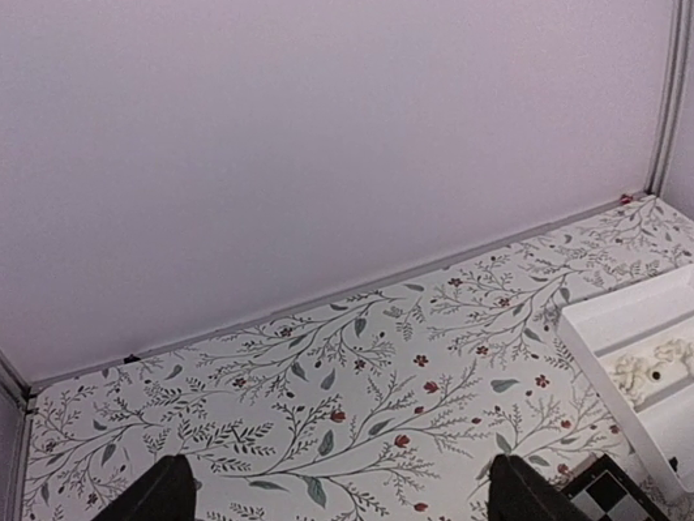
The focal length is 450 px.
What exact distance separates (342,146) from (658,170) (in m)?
0.669

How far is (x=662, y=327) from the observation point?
0.475 m

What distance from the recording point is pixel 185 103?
1.388ft

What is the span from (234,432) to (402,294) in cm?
28.2

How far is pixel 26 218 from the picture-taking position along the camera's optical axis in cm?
41.7

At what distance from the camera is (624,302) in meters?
0.512

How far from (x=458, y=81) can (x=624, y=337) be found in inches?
15.01

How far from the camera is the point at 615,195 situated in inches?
29.27

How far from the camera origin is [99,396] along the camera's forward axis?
19.35 inches

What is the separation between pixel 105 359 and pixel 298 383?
0.293 m

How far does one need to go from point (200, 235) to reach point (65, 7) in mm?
302

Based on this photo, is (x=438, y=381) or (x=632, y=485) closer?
(x=632, y=485)

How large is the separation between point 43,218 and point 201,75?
243 mm

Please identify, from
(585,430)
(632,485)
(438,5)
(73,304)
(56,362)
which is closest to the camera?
(632,485)

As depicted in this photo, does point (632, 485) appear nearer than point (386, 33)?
Yes

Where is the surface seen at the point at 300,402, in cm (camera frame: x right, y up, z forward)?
(-5.0, -15.6, 47.0)

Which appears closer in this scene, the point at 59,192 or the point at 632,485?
the point at 632,485

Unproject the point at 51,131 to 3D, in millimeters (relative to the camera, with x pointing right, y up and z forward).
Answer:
(-308, 135, 381)

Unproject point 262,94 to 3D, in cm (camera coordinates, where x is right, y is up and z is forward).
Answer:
(-8.9, 17.7, 44.7)

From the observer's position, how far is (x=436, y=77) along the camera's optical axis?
502 mm

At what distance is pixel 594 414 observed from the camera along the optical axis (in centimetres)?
40.6

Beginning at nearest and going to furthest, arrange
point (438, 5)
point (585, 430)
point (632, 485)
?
1. point (632, 485)
2. point (585, 430)
3. point (438, 5)

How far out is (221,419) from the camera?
459mm
